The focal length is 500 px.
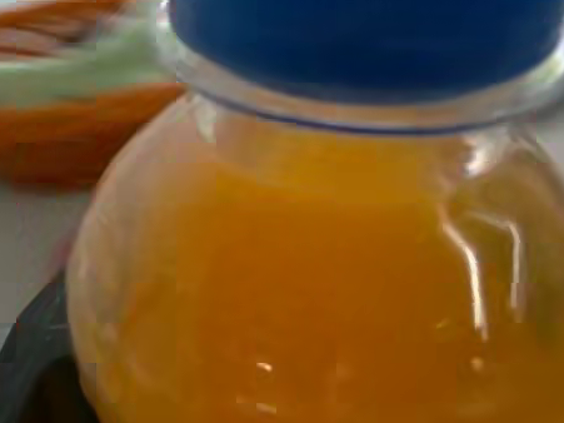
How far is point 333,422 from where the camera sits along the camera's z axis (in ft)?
0.20

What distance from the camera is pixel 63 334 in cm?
6.1

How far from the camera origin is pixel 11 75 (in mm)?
298

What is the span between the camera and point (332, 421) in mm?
60

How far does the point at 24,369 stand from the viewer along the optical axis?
0.204 feet

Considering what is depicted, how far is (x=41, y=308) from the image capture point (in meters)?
0.07
